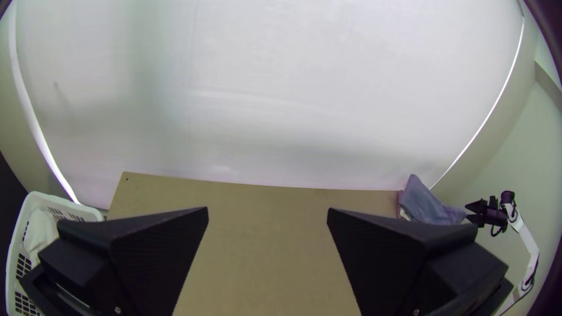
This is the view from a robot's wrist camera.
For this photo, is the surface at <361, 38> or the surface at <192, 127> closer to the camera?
surface at <361, 38>
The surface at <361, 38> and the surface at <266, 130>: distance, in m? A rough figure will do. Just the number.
0.34
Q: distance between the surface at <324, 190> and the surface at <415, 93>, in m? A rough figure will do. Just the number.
0.43
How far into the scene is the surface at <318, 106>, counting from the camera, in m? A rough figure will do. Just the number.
0.49
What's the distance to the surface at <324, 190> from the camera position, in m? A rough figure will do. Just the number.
0.61
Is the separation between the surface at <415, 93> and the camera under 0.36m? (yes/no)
no
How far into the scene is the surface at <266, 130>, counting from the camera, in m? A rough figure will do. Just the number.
0.53
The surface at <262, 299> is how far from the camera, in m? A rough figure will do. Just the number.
0.36
